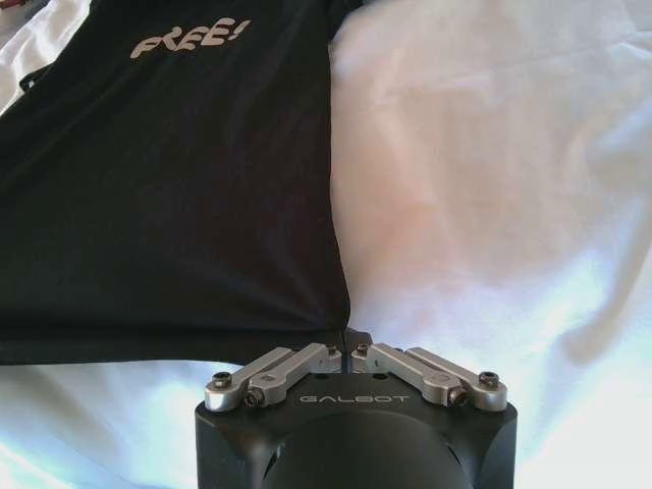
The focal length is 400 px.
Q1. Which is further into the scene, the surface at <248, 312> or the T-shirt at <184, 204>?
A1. the T-shirt at <184, 204>

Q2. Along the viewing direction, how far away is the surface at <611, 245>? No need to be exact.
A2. 21 cm

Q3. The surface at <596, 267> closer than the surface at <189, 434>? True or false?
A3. true

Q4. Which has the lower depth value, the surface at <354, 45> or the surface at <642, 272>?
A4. the surface at <642, 272>

